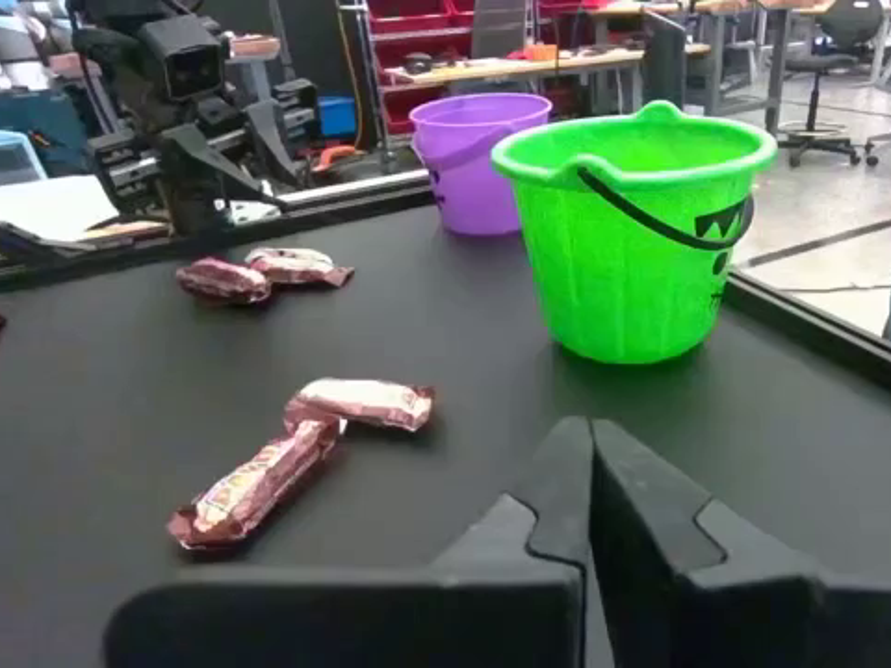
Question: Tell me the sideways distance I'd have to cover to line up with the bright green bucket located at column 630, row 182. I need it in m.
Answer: 0.035 right

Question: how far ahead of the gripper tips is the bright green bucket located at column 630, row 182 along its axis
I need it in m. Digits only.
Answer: 0.208

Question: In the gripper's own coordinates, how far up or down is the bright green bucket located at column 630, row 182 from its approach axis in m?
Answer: 0.023 up

